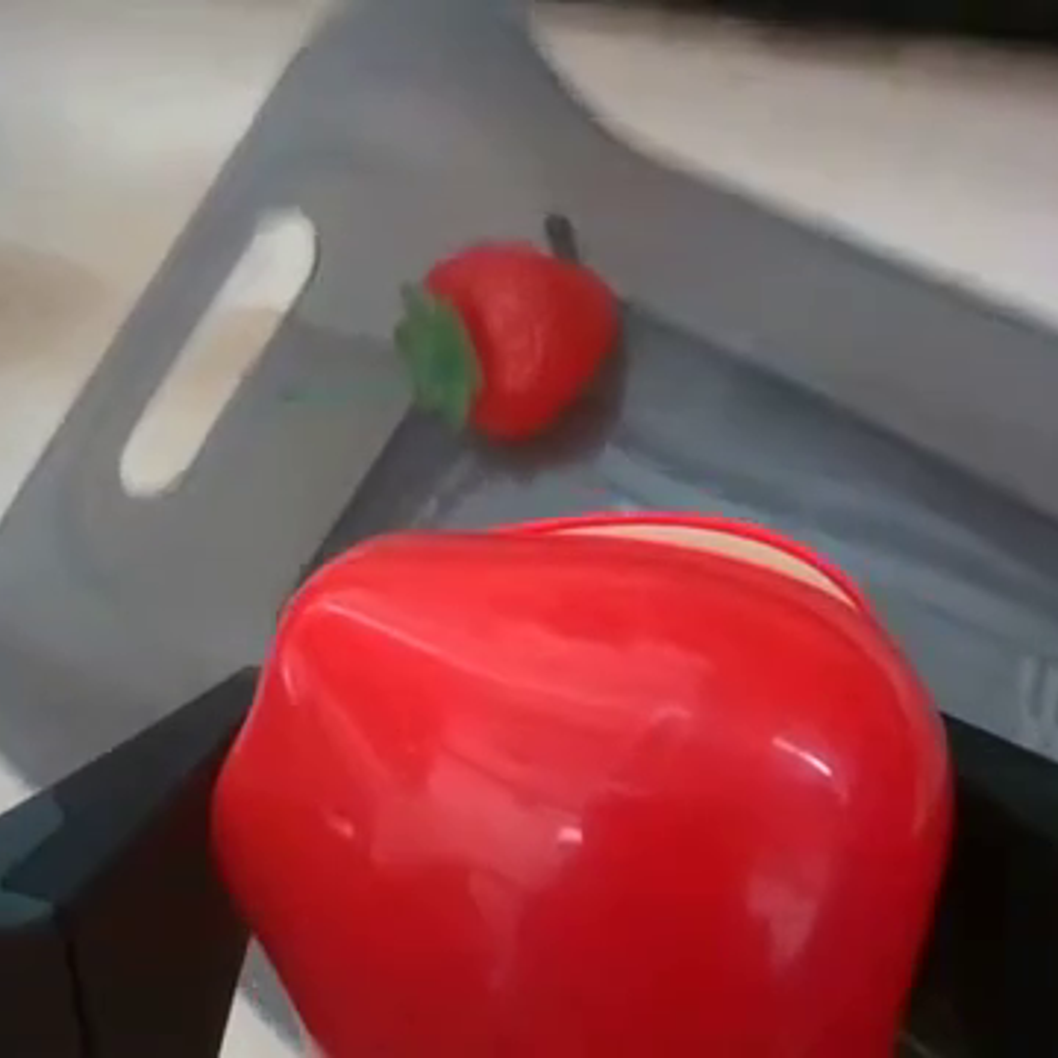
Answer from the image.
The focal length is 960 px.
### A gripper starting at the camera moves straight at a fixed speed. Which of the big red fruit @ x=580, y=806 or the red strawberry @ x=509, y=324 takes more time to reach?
the red strawberry

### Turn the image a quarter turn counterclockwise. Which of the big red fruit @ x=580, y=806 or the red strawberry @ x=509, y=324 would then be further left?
the red strawberry

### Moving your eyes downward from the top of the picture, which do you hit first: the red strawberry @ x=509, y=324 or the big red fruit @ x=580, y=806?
the red strawberry

